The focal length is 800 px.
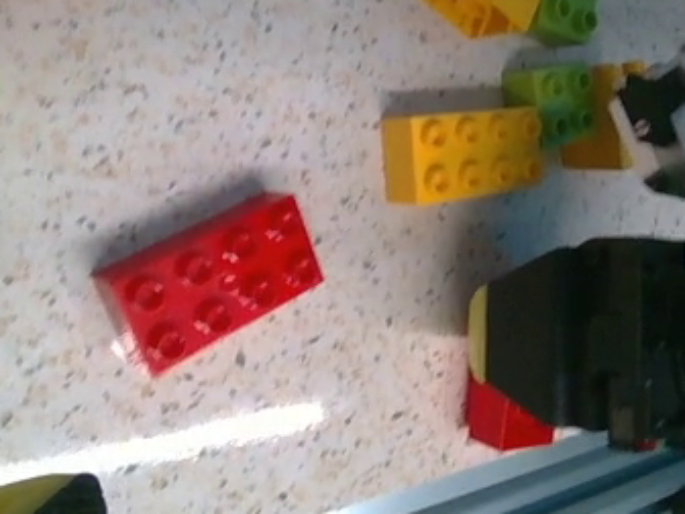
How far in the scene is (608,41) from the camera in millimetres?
354

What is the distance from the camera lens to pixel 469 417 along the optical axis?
329 mm

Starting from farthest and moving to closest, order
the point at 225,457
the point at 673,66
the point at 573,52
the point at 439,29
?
the point at 573,52, the point at 439,29, the point at 225,457, the point at 673,66

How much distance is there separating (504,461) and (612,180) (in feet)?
0.46

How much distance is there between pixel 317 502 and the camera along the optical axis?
11.60 inches

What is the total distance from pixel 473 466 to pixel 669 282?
136 mm

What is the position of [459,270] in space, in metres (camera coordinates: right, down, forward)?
(0.048, 0.005, 0.320)

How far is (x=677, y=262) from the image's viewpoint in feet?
0.79

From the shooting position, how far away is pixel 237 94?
25.9 centimetres

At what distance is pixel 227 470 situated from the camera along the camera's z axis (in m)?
0.27

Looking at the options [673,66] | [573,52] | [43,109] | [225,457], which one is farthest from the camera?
[573,52]

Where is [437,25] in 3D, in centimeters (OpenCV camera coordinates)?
(3.7, -8.9, 30.0)

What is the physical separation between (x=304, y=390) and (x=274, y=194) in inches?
2.90

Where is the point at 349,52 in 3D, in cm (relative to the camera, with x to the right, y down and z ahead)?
(0.3, -7.3, 28.0)

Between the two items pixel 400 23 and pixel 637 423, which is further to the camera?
pixel 400 23

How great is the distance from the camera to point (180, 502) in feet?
0.87

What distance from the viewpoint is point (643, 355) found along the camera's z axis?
22.8 cm

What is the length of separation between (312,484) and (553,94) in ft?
0.57

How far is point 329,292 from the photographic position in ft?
0.94

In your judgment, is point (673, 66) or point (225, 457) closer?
point (673, 66)

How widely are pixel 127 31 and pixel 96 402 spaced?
11.2 centimetres

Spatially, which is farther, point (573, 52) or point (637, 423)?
point (573, 52)

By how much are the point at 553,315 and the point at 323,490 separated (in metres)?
0.11
